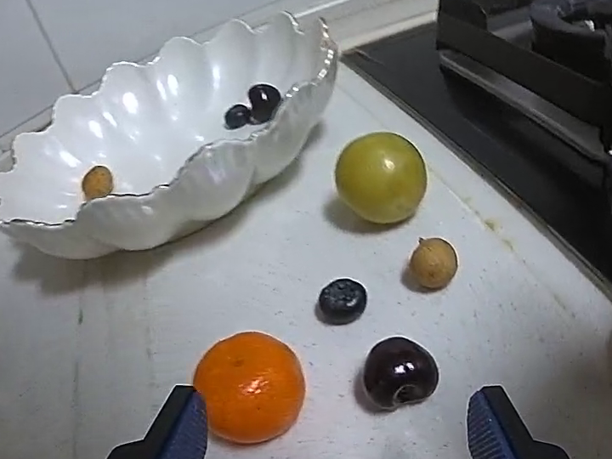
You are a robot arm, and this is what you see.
Q1. What's smaller in real life, the dark cherry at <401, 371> or the yellow-green round fruit at <377, 176>?
A1. dark cherry

Q2. In this wrist photo, which way must the scalloped white ceramic bowl at <151, 121> be shifted sideways to sit at the horizontal centre?
A2. right

Q3. which way does the yellow-green round fruit at <377, 176> need to move to get to the scalloped white ceramic bowl at <151, 121>? left or right?
A3. left

Q4. The dark cherry is the target. Which way does the scalloped white ceramic bowl at <151, 121> have to move in the image to reach it, right or left?
A4. right

